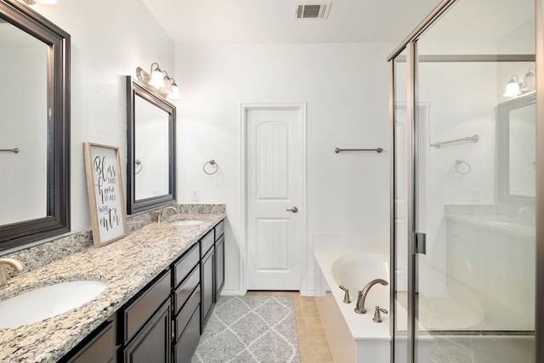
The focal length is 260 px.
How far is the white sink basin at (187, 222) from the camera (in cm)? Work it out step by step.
Edge pixels: (170, 223), (203, 221)
Physical size ≈ 31.9 cm
Size in the image = √((203 − 170)² + (223 − 221)²) = 33 px
Distance from the camera = focal length × physical size / size in the image = 260 × 31.9 / 33 = 251.3 cm
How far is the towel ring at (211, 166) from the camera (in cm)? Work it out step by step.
Edge pixels: (202, 167), (219, 167)
Physical size ≈ 17.8 cm
Size in the image = 219 − 202 = 17 px
Distance from the camera = focal length × physical size / size in the image = 260 × 17.8 / 17 = 272.2 cm
